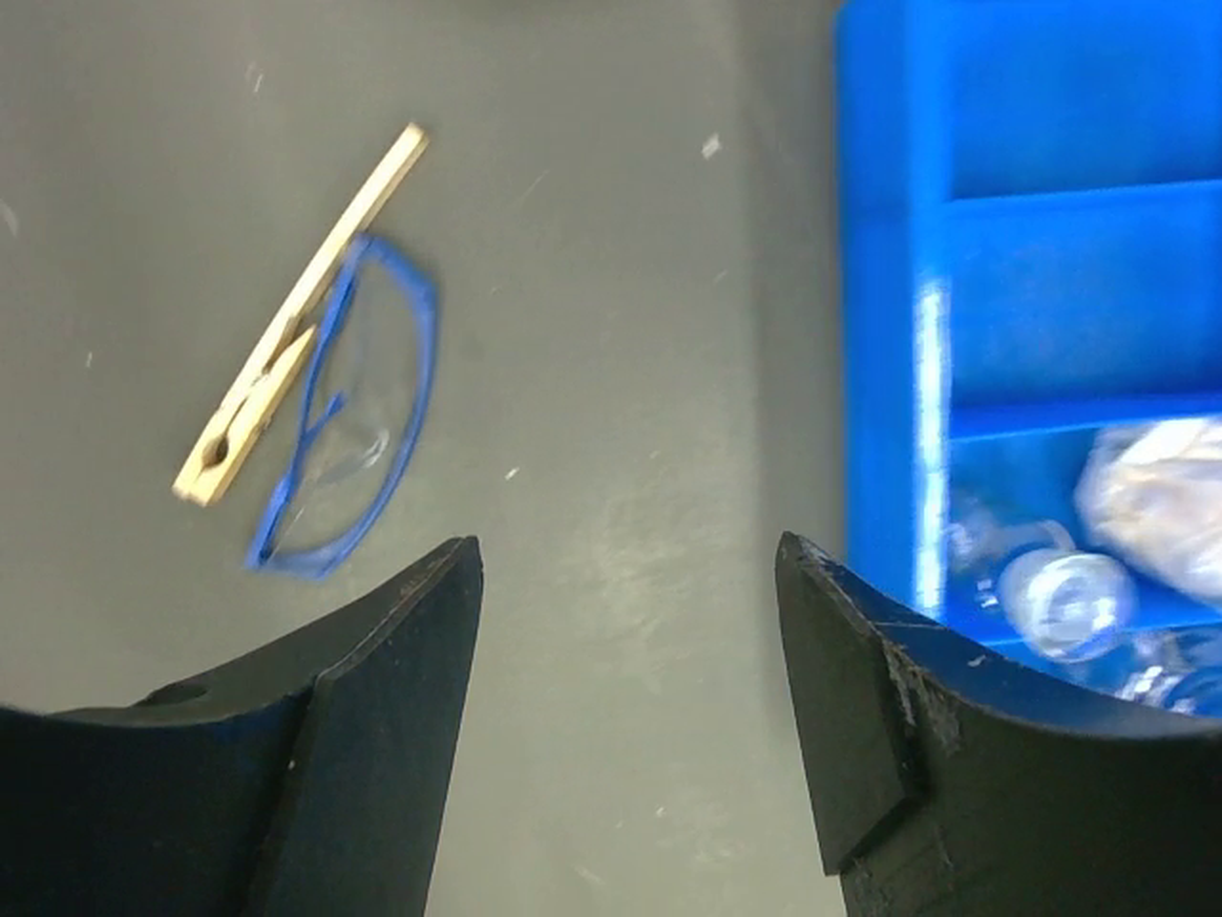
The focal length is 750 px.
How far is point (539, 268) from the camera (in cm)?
31.0
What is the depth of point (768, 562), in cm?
34.2
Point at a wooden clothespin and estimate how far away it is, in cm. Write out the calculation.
Location: (260, 386)
Edges: (190, 499), (421, 130)
Size in pixels = sqrt((421 - 190)^2 + (499 - 130)^2) = 435 px
True size ≈ 18.0 cm
Distance = focal length * true size / size in pixels = 750 * 18.0 / 435 = 31.0 cm
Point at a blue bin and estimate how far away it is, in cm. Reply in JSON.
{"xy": [1033, 142], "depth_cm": 30.4}
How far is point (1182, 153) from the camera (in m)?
0.31
